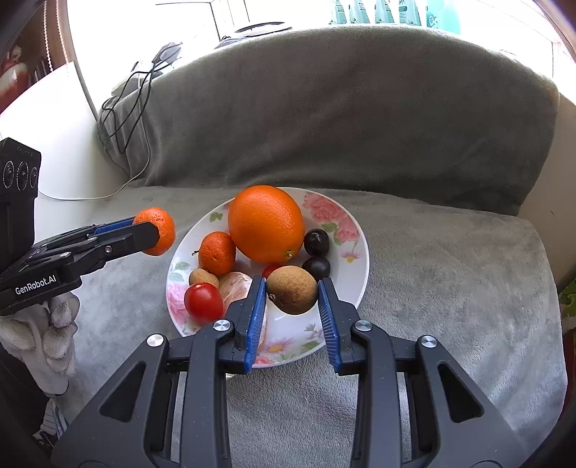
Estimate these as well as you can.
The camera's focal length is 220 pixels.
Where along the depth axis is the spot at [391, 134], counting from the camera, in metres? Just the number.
0.207
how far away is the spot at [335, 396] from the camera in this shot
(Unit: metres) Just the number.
0.116
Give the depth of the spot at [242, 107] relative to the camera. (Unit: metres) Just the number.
0.243
